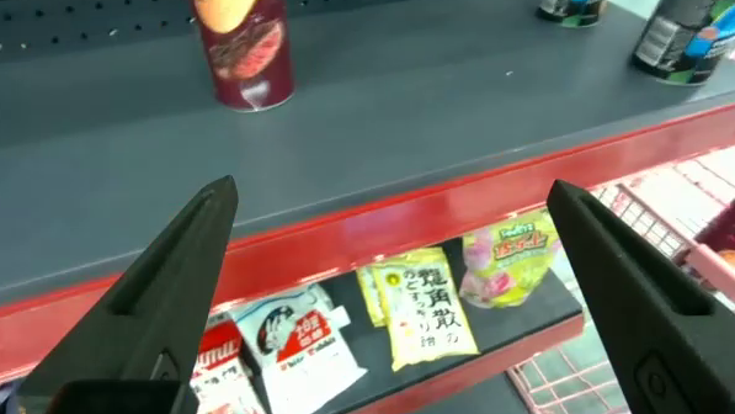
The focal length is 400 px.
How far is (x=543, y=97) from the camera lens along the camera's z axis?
13.33 inches

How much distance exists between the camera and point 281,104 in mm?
334

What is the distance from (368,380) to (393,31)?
1.514 feet

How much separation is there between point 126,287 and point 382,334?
577 millimetres

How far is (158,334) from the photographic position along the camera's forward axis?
78 mm

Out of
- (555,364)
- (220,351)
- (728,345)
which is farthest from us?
(555,364)

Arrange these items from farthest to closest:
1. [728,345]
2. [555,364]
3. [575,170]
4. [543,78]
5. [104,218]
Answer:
[555,364], [543,78], [575,170], [104,218], [728,345]

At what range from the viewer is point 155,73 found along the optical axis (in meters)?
0.376

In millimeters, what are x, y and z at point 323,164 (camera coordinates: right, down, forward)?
(-31, -29, 280)

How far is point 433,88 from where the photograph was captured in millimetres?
351

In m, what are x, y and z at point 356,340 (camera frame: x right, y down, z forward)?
(-0.018, 0.205, 0.618)

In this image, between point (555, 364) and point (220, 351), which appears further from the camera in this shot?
point (555, 364)

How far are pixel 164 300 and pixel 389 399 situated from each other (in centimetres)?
55.7

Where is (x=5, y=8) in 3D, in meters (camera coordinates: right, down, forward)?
(-0.326, -0.179, 0.363)

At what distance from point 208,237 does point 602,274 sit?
100 mm

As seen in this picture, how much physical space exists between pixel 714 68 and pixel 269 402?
0.614 meters

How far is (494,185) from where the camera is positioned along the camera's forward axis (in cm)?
27.9

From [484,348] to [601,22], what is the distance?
462 millimetres

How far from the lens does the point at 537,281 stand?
25.89 inches

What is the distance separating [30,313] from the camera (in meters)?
0.212

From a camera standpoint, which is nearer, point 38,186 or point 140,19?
point 38,186

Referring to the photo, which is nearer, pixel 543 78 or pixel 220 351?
pixel 543 78

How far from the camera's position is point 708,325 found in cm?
7.6
